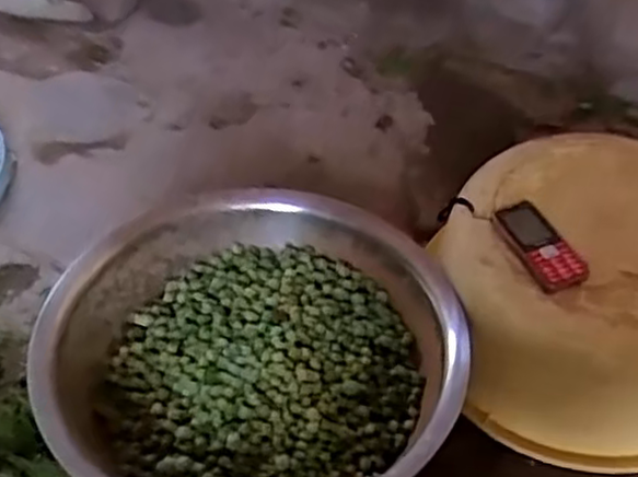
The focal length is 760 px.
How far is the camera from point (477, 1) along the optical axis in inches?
48.03

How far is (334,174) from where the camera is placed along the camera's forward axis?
49.48 inches

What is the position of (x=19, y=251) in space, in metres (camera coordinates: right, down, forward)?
(-0.440, 0.019, 1.142)

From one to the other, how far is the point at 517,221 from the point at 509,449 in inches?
10.56

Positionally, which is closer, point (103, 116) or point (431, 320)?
point (431, 320)

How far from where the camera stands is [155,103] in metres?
1.343

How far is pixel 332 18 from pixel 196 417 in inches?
33.56

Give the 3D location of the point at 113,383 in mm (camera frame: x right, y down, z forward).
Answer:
(-244, 173, 916)

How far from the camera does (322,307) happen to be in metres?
0.934

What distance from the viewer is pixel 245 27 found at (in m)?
1.520

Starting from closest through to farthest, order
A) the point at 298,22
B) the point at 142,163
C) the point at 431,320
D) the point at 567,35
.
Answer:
the point at 431,320
the point at 567,35
the point at 142,163
the point at 298,22

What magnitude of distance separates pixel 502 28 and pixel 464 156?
241 millimetres

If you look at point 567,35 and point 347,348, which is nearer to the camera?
point 347,348

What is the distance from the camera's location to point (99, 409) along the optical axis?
88.2 cm

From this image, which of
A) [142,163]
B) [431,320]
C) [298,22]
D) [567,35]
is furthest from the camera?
[298,22]

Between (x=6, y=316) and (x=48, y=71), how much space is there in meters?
0.620

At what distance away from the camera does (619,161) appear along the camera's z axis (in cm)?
87.5

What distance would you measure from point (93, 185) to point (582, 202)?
80.2 cm

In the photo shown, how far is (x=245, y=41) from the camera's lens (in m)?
1.457

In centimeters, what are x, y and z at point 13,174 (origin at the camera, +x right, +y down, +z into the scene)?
(-49.8, -10.5, 127.4)

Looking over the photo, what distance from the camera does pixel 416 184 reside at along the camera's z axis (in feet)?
3.989

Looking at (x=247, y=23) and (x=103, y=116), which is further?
(x=247, y=23)

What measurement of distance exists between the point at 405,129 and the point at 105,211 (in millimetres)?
519
